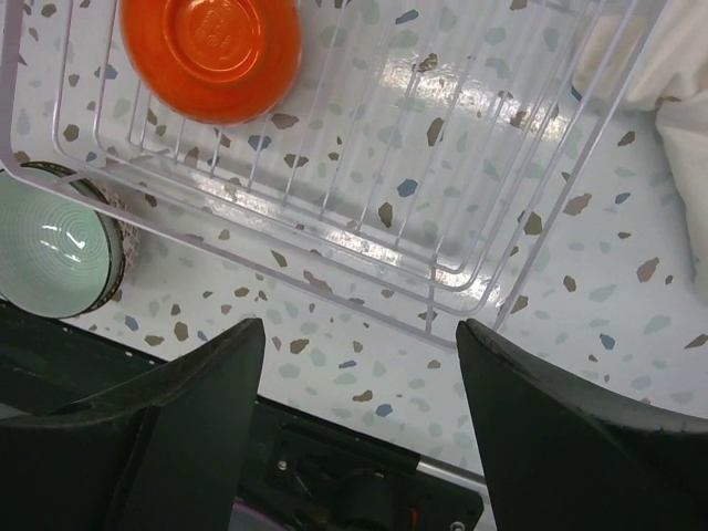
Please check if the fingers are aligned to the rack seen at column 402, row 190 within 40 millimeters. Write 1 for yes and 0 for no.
0
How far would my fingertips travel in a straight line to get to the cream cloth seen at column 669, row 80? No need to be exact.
roughly 230 millimeters
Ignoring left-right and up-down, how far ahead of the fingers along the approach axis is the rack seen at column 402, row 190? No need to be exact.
roughly 181 millimeters
